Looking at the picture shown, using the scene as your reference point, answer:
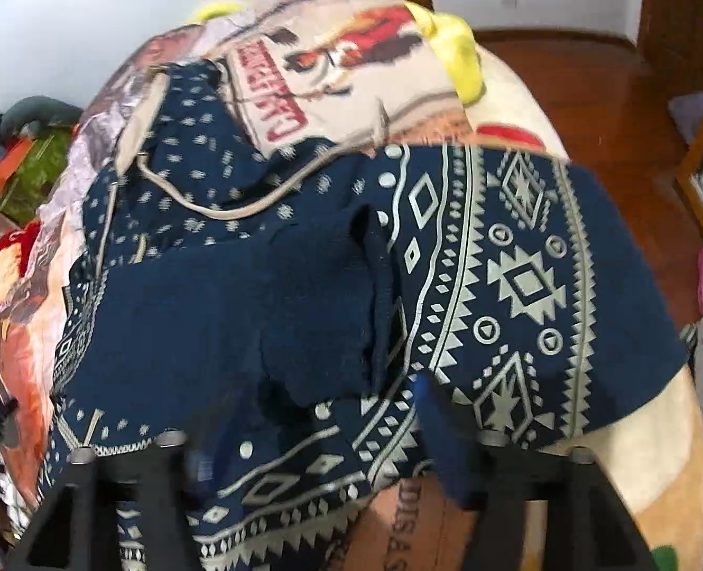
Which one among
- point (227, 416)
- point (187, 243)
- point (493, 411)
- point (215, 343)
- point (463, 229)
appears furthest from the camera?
point (187, 243)

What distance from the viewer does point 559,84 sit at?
3.034ft

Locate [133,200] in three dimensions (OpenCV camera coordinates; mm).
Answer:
(-191, -76, 232)

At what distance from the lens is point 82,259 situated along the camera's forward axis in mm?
324

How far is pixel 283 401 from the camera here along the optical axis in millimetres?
131

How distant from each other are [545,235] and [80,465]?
7.73 inches

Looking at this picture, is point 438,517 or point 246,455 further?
point 246,455

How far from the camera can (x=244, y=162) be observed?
0.22m

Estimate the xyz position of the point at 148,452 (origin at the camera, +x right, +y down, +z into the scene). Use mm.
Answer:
(-51, 43, 63)

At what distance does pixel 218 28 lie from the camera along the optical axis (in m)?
0.45

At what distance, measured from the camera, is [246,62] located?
32.0 centimetres

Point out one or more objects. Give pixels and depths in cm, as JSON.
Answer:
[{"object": "printed bed cover", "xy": [339, 70], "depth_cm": 27.6}]

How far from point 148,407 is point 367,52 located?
0.37m

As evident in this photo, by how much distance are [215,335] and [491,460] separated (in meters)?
0.15

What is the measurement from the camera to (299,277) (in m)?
0.13

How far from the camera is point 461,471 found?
0.07 m

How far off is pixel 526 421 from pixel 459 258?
74 millimetres

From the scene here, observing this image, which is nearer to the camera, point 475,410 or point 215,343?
point 475,410
